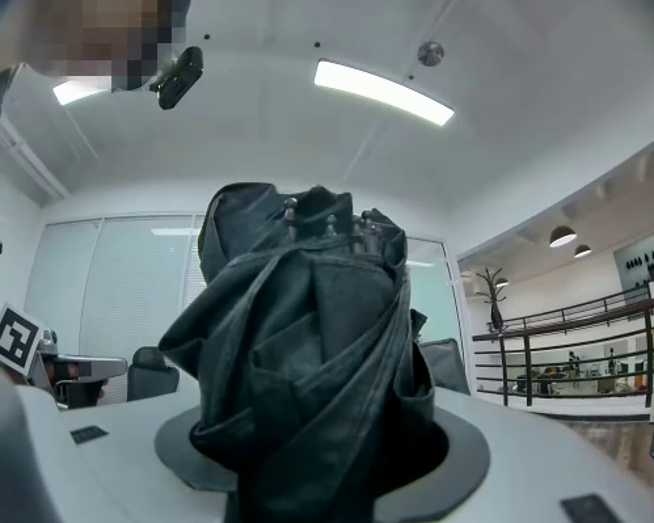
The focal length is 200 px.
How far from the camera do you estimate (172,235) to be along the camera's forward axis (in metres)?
1.56

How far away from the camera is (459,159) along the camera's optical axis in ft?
8.07

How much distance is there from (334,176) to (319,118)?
0.70 metres

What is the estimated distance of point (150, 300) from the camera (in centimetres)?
131.0

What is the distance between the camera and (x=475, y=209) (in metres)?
2.27

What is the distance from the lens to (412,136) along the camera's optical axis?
2296 millimetres

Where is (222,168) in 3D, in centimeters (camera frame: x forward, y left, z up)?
(193.9, 112.6, 103.7)

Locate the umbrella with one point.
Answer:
(300, 400)

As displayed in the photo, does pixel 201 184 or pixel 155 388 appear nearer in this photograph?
pixel 155 388

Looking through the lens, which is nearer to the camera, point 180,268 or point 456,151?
point 180,268

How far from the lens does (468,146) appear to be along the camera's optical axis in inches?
90.51

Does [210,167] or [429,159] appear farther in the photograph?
[429,159]

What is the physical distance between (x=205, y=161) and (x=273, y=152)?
2.564ft

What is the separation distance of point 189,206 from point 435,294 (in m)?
2.87

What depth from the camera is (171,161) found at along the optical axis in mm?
1791

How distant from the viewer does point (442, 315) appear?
2147 millimetres

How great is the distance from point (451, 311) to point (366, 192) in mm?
1824

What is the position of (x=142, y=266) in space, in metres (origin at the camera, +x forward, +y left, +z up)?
(1.379, 1.641, -0.003)
